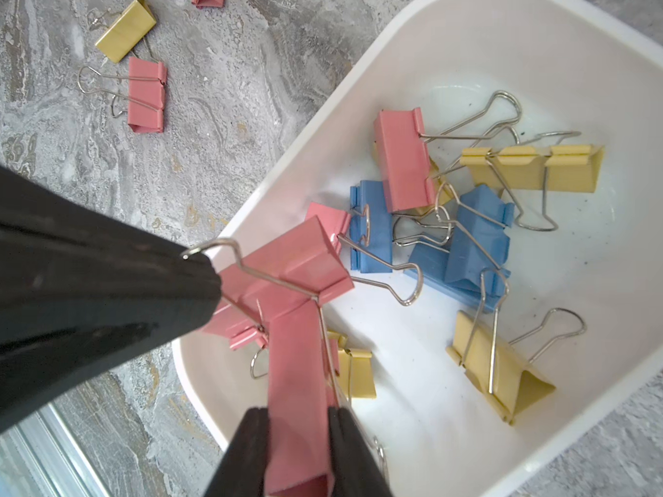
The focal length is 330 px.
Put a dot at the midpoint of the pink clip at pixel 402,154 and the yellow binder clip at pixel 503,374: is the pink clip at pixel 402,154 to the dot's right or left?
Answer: Left.
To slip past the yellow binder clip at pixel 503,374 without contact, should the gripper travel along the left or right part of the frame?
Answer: Left.
